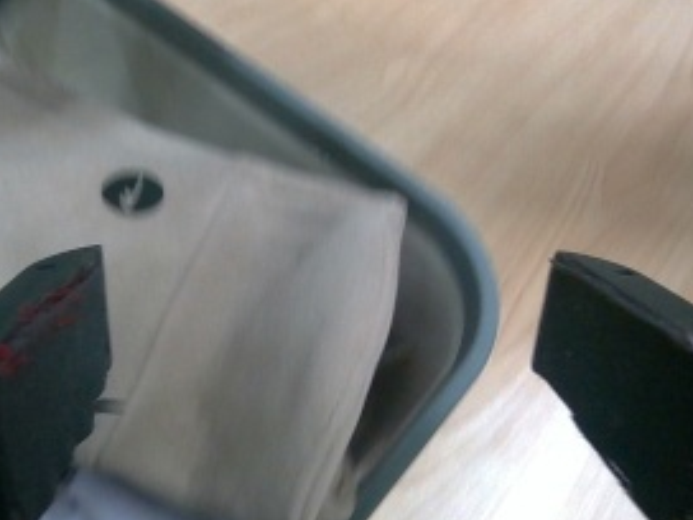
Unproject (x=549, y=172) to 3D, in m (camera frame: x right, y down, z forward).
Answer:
(0.099, -0.044, 0.291)

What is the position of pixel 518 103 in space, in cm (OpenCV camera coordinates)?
(9.2, -8.5, 31.4)

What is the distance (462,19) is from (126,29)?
0.23 meters

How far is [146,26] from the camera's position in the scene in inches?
6.99

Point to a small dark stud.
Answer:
(131, 192)

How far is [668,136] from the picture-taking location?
321mm

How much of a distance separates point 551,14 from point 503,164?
140 millimetres

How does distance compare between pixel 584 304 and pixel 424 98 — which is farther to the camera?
pixel 424 98

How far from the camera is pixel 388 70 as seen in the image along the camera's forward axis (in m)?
0.31

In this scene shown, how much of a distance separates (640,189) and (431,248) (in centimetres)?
19.2

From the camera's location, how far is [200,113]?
17.8cm

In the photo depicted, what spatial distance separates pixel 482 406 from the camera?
0.22 m

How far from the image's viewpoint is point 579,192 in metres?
0.29

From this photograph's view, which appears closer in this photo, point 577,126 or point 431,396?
point 431,396

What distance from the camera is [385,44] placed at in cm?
32.1

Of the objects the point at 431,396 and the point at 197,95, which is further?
the point at 197,95

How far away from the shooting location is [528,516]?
200 mm

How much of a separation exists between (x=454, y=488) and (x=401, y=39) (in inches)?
9.57
